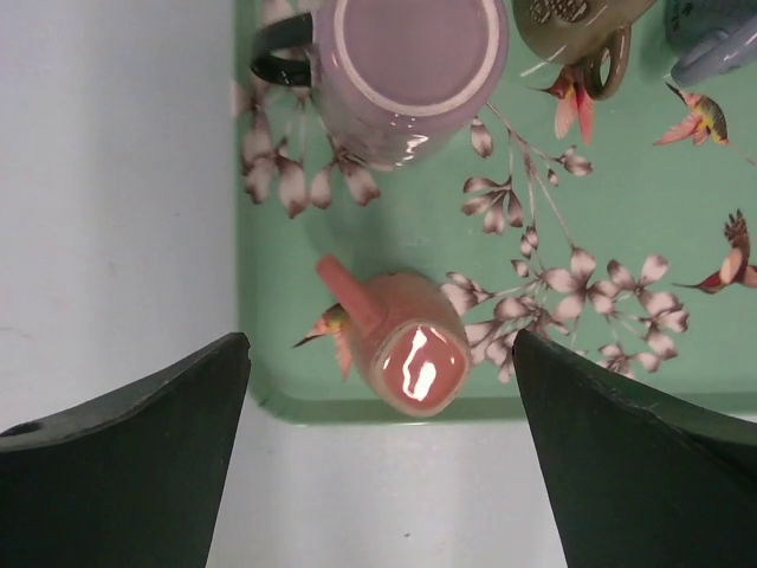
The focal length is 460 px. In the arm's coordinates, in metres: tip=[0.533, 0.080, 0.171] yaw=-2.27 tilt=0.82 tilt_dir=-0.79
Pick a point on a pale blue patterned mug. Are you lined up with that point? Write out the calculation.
Pale blue patterned mug: pixel (711, 32)
Where the gripper would land if lowered vertically: (368, 312)
Offset right in the picture ≈ 0.200 m
Offset up in the picture ≈ 0.152 m
Picture right, in the arm's axes = (cos(yaw), sin(yaw)) = (cos(-2.27), sin(-2.27)) = (-0.644, -0.765)
Picture up, in the arm's axes = (-sin(yaw), cos(yaw)) = (0.765, -0.644)
Move = offset right × picture right + offset up × picture up = 0.200 × (-0.644, -0.765) + 0.152 × (0.765, -0.644) = (-0.013, -0.251) m
New position = tip + move = (0.533, 0.080) + (-0.013, -0.251) = (0.520, -0.171) m
Distance to move = √((-0.013)² + (-0.251)²) = 0.251 m
Lined up (within 0.02 m)? 0.251 ≥ 0.02, so no
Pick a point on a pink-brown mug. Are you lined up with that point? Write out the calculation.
Pink-brown mug: pixel (406, 331)
Where the gripper would land if lowered vertically: (368, 312)
Offset right in the picture ≈ 0.015 m
Offset up in the picture ≈ -0.007 m
Picture right, in the arm's axes = (cos(yaw), sin(yaw)) = (cos(-2.27), sin(-2.27)) = (-0.644, -0.765)
Picture up, in the arm's axes = (-sin(yaw), cos(yaw)) = (0.765, -0.644)
Move = offset right × picture right + offset up × picture up = 0.015 × (-0.644, -0.765) + (-0.007) × (0.765, -0.644) = (-0.015, -0.007) m
New position = tip + move = (0.533, 0.080) + (-0.015, -0.007) = (0.518, 0.073) m
Distance to move = √((-0.015)² + (-0.007)²) = 0.017 m
Lined up (within 0.02 m)? 0.017 < 0.02, so yes
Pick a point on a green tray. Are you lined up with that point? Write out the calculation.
Green tray: pixel (653, 206)
Where the gripper would land if lowered vertically: (368, 312)
Offset right in the picture ≈ 0.192 m
Offset up in the picture ≈ 0.057 m
Picture right, in the arm's axes = (cos(yaw), sin(yaw)) = (cos(-2.27), sin(-2.27)) = (-0.644, -0.765)
Picture up, in the arm's axes = (-sin(yaw), cos(yaw)) = (0.765, -0.644)
Move = offset right × picture right + offset up × picture up = 0.192 × (-0.644, -0.765) + 0.057 × (0.765, -0.644) = (-0.080, -0.184) m
New position = tip + move = (0.533, 0.080) + (-0.080, -0.184) = (0.453, -0.104) m
Distance to move = √((-0.080)² + (-0.184)²) = 0.201 m
Lined up (within 0.02 m)? 0.201 ≥ 0.02, so no
